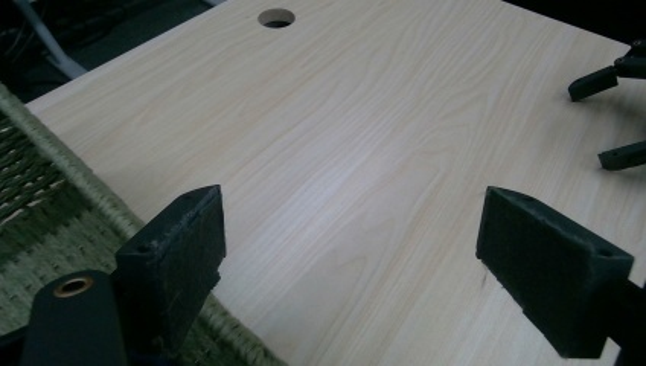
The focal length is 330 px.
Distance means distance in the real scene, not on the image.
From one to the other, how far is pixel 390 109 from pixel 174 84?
0.773ft

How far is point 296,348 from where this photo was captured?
0.719 feet

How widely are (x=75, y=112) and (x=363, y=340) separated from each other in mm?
348

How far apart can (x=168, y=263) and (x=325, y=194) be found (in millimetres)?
222

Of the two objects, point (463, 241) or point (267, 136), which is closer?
point (463, 241)

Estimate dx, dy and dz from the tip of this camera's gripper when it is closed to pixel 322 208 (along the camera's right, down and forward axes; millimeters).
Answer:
(-10, 13, 164)

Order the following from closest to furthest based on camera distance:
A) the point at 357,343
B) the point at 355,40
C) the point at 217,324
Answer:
1. the point at 217,324
2. the point at 357,343
3. the point at 355,40

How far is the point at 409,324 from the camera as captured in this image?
229mm

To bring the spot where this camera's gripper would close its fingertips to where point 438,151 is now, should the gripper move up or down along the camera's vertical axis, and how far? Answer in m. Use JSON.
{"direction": "up", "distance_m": 0.038}

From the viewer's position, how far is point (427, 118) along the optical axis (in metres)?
0.343

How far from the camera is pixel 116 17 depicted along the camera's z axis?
161.4 centimetres

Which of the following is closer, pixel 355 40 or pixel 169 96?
pixel 169 96

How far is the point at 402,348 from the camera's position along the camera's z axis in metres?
0.221

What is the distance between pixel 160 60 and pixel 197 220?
374 millimetres

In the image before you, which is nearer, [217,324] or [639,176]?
[217,324]

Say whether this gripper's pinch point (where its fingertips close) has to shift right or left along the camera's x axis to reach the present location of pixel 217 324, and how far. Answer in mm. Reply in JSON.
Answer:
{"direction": "left", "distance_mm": 48}

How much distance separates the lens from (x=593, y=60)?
1.353 feet

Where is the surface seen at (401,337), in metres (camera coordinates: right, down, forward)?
(0.053, 0.105, 0.225)

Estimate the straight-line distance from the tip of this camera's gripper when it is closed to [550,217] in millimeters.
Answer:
57

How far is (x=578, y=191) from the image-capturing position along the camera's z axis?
0.298 meters

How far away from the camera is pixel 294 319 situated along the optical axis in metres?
0.229

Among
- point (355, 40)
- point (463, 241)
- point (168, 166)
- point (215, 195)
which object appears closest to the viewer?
point (215, 195)

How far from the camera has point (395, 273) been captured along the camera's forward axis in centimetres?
24.9

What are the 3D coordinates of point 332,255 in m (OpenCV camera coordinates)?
(0.007, 0.055, 0.255)

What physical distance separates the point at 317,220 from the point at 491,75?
282 millimetres

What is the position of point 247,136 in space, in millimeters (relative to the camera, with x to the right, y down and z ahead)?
(-73, -45, 320)

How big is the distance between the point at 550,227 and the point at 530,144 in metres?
0.308
